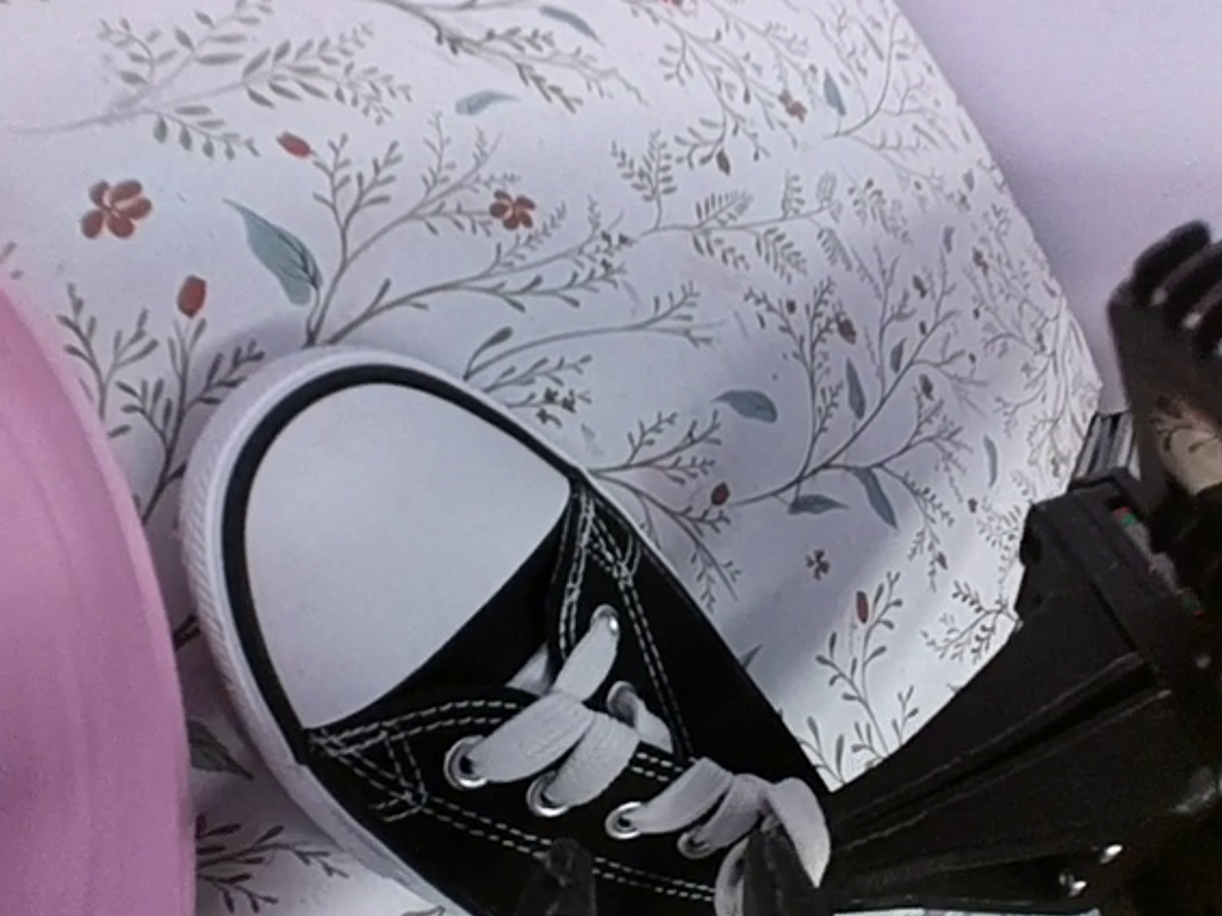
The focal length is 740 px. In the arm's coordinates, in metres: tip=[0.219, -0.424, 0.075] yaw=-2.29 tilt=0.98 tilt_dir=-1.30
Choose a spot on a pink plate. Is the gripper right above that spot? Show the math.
Pink plate: pixel (87, 813)
Where the gripper would land: (468, 817)
Error right in the image ≈ -0.078 m
Error up in the image ≈ -0.003 m
Image right, in the arm's axes = (cos(yaw), sin(yaw)) = (cos(-2.29), sin(-2.29)) = (-0.659, -0.752)
Image up, in the arm's axes = (-sin(yaw), cos(yaw)) = (0.752, -0.659)
Move = error right * image right + error up * image up = -0.078 * (-0.659, -0.752) + (-0.003) * (0.752, -0.659) = (0.049, 0.061) m
Target = tip + move = (0.219, -0.424) + (0.049, 0.061) = (0.268, -0.363) m
Length of the move = sqrt(0.049^2 + 0.061^2) = 0.078 m
Lined up (within 0.02 m)? 0.078 >= 0.02, so no
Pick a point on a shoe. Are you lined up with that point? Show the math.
Shoe: pixel (475, 673)
Where the gripper would land: (468, 817)
Error right in the image ≈ -0.016 m
Error up in the image ≈ 0.029 m
Image right, in the arm's axes = (cos(yaw), sin(yaw)) = (cos(-2.29), sin(-2.29)) = (-0.659, -0.752)
Image up, in the arm's axes = (-sin(yaw), cos(yaw)) = (0.752, -0.659)
Move = error right * image right + error up * image up = -0.016 * (-0.659, -0.752) + 0.029 * (0.752, -0.659) = (0.032, -0.007) m
Target = tip + move = (0.219, -0.424) + (0.032, -0.007) = (0.251, -0.431) m
Length of the move = sqrt(0.032^2 + (-0.007)^2) = 0.033 m
Lined up (within 0.02 m)? 0.033 >= 0.02, so no
